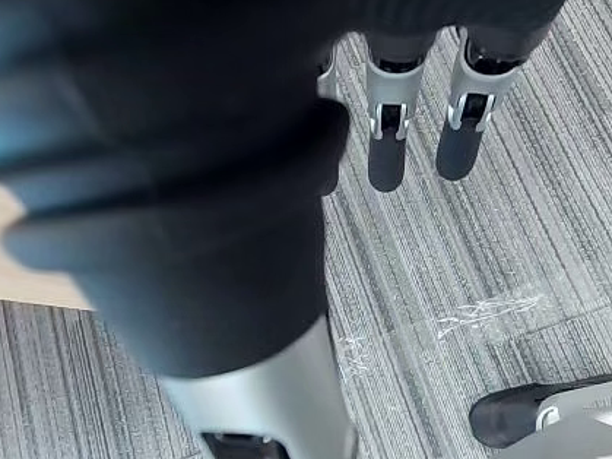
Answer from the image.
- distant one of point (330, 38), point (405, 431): point (405, 431)
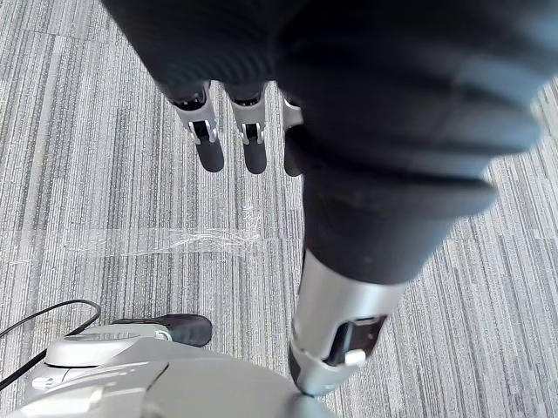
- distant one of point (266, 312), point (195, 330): point (266, 312)
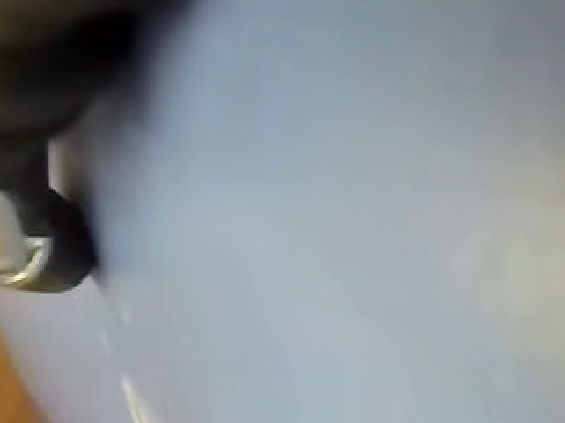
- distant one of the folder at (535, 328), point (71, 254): point (71, 254)
